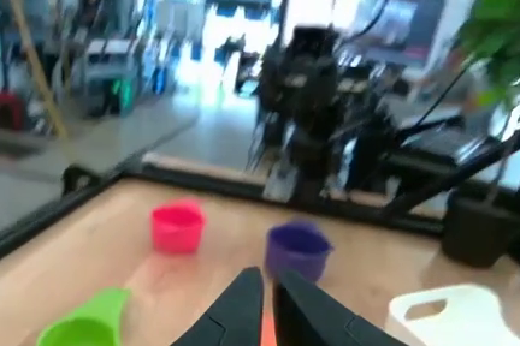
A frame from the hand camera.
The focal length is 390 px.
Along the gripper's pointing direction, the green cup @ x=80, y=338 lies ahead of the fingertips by 7.8 inches.
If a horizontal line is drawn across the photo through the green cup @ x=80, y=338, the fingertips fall above it.
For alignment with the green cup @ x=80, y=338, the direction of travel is left.
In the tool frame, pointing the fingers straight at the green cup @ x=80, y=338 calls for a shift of 5.9 inches to the left and 6.6 inches down.
